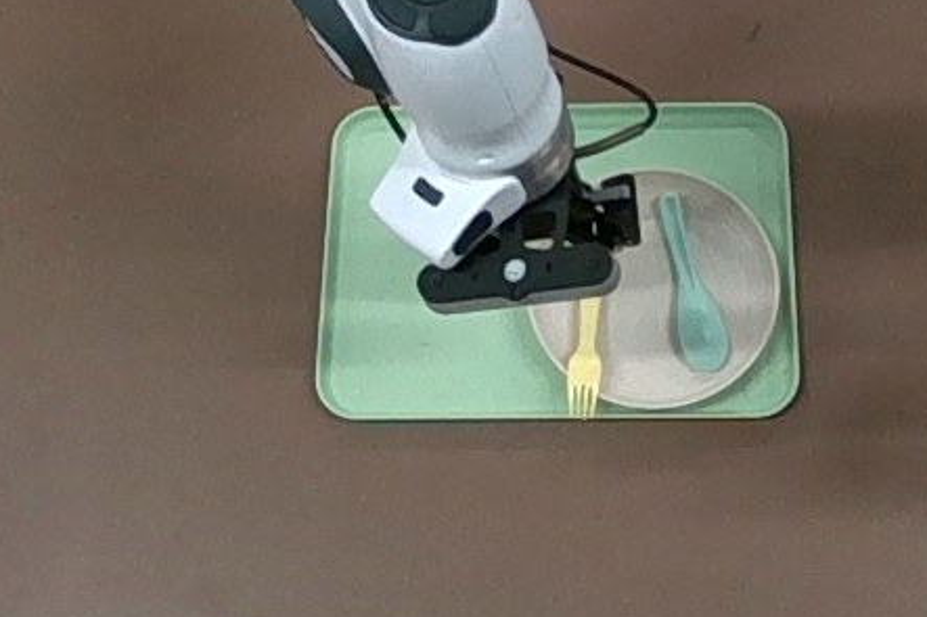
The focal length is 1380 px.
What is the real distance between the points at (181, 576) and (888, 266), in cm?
60.7
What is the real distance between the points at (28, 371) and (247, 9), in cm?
36.1
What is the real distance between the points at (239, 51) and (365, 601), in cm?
48.5
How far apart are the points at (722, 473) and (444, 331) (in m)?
0.248
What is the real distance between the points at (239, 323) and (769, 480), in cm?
44.3
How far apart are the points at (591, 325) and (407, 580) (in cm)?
24.1
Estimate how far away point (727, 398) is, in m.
1.082
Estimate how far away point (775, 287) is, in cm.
109.5
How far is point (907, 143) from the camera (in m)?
1.162
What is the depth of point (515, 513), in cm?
106.2
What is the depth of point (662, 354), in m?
1.097
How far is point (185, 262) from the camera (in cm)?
114.7
